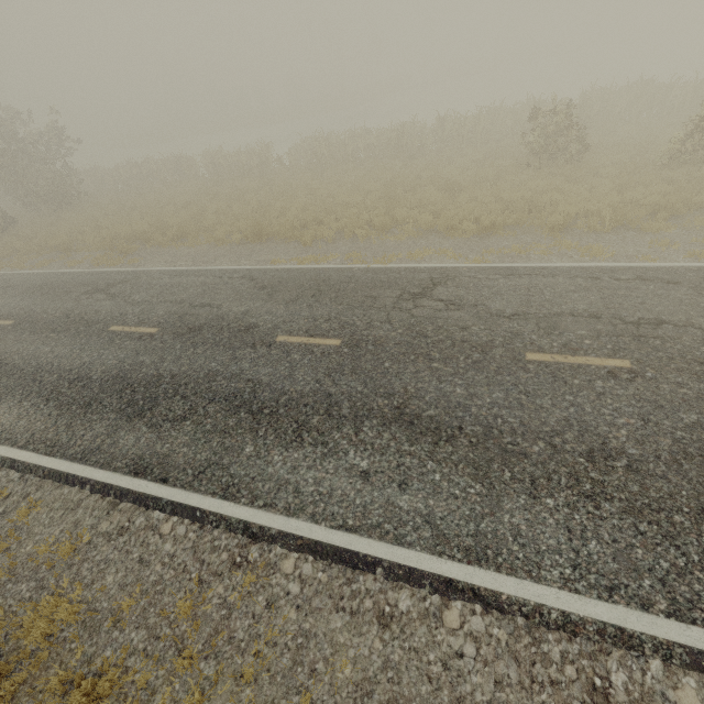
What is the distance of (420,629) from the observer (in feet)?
12.1

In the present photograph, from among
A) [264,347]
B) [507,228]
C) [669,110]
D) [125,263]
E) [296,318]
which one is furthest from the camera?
[669,110]

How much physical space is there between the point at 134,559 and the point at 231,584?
1.54 metres

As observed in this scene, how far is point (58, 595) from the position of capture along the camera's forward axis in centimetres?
459

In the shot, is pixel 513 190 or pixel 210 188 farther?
pixel 210 188

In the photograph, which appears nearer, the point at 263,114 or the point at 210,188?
the point at 210,188

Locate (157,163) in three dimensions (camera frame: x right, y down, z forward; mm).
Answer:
(-14547, -14135, 26375)

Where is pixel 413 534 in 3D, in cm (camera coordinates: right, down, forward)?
(74, 222, 429)

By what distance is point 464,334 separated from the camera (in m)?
6.83

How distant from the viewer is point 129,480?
18.5 feet

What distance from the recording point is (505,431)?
5.07 m

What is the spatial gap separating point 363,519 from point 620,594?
9.02ft

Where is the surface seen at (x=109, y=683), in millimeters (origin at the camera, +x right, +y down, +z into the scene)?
(-2557, 3496, 3711)

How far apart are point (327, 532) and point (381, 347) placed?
3.56 metres

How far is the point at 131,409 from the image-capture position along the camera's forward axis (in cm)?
683

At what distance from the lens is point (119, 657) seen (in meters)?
3.97

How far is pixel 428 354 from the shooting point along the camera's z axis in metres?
6.56

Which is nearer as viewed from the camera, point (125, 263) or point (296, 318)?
point (296, 318)

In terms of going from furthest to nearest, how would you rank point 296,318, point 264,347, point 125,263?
point 125,263
point 296,318
point 264,347
